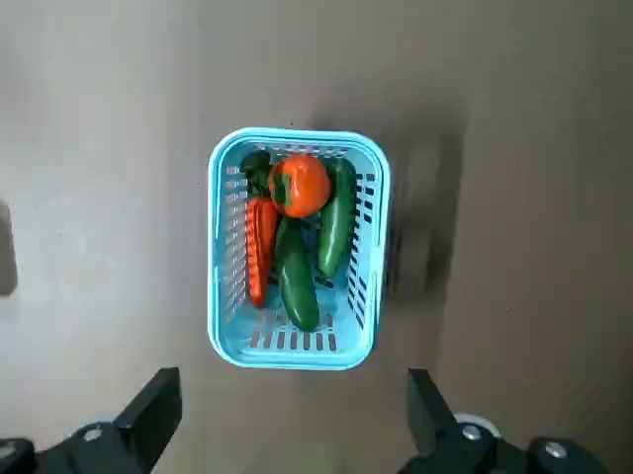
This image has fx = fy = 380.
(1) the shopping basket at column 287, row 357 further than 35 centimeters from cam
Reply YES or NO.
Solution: YES.
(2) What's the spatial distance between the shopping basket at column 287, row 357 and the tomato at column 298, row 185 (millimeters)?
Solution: 212 millimeters.
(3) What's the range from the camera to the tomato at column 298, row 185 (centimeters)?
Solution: 48.7 centimeters.
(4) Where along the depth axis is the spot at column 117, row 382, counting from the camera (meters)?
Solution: 0.613 meters.
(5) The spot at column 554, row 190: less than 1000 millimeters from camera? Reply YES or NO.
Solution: YES.
